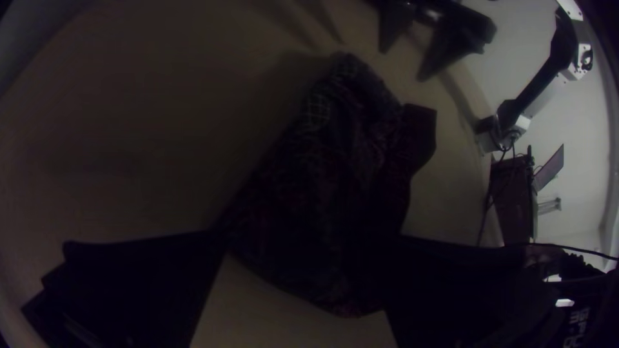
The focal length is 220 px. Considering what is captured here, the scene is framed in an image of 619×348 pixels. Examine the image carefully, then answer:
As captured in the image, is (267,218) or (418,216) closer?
(267,218)

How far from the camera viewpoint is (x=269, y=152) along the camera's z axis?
0.646 ft

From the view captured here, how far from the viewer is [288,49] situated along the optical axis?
225mm

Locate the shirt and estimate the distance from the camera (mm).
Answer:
[322, 187], 172 mm

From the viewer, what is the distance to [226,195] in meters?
0.178

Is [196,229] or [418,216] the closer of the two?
[196,229]

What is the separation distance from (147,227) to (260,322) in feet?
0.416

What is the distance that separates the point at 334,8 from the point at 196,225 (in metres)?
0.360

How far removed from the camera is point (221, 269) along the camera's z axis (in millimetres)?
166

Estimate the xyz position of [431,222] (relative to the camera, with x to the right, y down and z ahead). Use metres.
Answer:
(0.193, 0.062, 0.267)

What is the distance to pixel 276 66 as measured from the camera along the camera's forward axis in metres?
0.215

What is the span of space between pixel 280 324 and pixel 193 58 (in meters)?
0.271

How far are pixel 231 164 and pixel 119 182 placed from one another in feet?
0.335

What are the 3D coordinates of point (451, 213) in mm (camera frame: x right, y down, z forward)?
(253, 57, 291)

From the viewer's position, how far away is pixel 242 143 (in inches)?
7.46

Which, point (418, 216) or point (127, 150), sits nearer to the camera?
point (127, 150)

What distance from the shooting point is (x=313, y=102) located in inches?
6.98

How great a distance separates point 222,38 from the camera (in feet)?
0.650
